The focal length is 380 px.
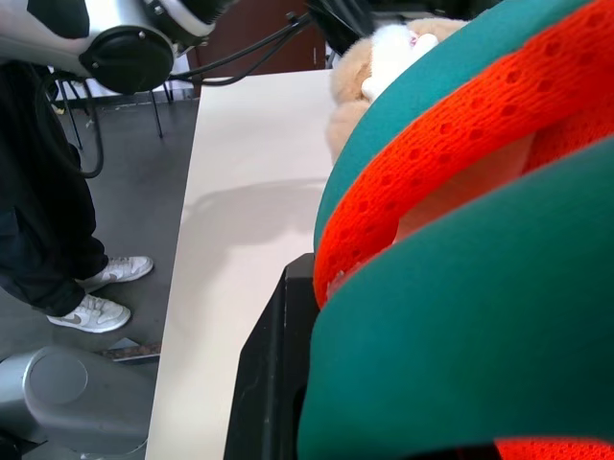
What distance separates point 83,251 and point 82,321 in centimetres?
18.7

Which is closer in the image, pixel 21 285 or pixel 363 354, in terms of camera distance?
pixel 363 354

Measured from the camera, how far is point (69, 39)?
0.266 m

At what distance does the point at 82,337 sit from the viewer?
3.252 ft

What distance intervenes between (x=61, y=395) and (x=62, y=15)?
315 millimetres

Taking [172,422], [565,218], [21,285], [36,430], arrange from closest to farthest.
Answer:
[565,218] → [172,422] → [36,430] → [21,285]

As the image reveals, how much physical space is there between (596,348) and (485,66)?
41 millimetres

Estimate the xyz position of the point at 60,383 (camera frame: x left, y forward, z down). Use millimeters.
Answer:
(222, 344, 142)

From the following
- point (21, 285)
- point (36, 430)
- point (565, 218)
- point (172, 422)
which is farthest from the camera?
point (21, 285)

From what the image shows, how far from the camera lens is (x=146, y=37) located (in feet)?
0.926

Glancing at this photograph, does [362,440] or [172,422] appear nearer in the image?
[362,440]

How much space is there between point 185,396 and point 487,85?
25.5 cm

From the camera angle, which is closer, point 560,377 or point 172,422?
point 560,377

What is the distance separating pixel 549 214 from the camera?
44 millimetres

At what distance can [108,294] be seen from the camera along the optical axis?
3.564ft

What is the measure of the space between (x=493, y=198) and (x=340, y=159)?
28 millimetres

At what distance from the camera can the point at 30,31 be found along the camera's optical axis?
0.258m

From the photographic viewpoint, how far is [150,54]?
0.957 ft

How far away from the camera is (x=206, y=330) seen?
28.4 cm

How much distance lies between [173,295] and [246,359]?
0.264m

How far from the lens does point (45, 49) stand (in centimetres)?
27.0

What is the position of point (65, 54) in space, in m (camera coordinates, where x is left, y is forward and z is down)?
(0.174, 0.275, -0.130)

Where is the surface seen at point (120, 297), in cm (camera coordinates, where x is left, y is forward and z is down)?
(52.0, 107.8, 19.5)
